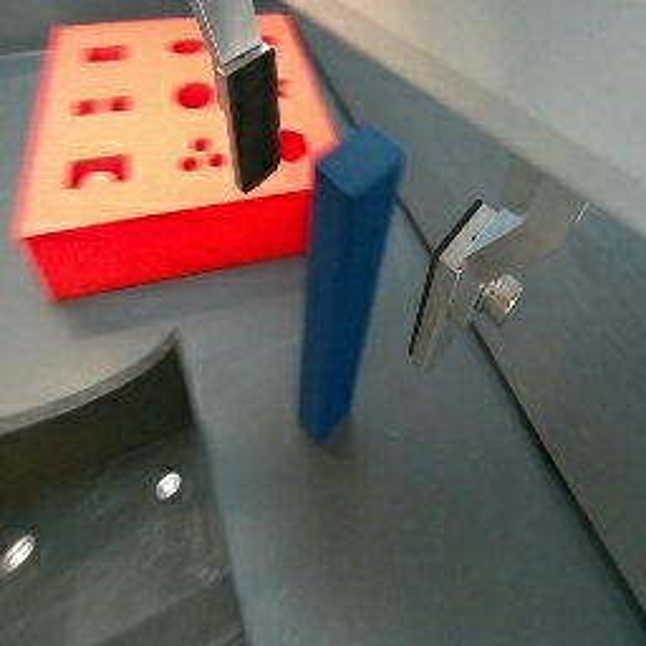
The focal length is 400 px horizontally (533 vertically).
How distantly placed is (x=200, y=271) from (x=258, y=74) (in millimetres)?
191

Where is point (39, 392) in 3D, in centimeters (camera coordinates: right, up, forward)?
(-18.1, -3.4, 25.5)

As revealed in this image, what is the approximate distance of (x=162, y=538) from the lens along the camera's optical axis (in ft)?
0.701

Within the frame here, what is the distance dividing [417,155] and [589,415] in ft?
0.692

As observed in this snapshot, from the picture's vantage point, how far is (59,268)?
27.3 centimetres

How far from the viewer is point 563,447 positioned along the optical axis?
0.249 meters

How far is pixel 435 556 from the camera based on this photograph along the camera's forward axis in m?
0.227

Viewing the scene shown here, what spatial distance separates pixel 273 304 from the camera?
1.000ft

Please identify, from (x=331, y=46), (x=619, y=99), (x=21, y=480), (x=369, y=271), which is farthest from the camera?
(x=331, y=46)

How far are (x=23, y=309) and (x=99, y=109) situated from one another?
0.136 m

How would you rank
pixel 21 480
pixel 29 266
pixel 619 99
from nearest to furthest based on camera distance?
pixel 619 99 < pixel 21 480 < pixel 29 266

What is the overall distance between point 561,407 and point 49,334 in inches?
13.81

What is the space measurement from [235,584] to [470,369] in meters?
0.193

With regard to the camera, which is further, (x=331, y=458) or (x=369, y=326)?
(x=369, y=326)

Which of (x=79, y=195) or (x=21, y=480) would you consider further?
(x=79, y=195)

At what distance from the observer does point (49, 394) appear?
0.838ft

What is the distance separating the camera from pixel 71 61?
1.155ft

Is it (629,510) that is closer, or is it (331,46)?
(629,510)

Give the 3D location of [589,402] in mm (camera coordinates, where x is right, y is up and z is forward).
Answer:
(171, -37, 244)

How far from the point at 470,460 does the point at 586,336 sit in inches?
3.73

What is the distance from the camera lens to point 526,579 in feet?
0.739

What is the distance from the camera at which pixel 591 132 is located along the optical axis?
63 mm

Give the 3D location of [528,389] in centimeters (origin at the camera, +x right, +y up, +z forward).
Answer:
(14.6, -3.4, 26.8)
